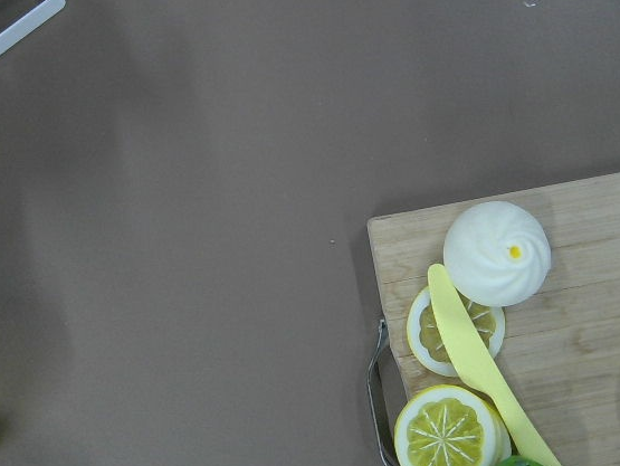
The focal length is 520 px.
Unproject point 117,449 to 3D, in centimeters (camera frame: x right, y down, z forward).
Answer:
(-12.0, 13.5, 33.0)

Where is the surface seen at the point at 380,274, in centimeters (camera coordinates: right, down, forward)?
(4.3, 2.5, 31.3)

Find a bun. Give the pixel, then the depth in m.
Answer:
(496, 254), 0.273 m

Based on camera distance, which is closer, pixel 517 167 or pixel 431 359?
pixel 431 359

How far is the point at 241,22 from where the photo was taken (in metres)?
0.338

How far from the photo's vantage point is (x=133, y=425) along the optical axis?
33.0 centimetres

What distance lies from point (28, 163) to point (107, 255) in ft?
0.258

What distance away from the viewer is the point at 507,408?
299 millimetres

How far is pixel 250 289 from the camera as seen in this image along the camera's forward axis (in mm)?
331

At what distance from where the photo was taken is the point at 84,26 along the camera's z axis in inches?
13.43

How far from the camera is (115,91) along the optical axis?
33.9 cm

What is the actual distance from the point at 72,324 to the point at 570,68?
359 millimetres

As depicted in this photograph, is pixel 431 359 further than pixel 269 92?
No

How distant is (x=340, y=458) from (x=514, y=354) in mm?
125

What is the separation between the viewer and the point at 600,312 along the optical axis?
30.9 cm

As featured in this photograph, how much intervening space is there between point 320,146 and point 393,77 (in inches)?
2.59

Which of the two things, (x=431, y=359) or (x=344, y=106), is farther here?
(x=344, y=106)

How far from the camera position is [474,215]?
28.6 cm
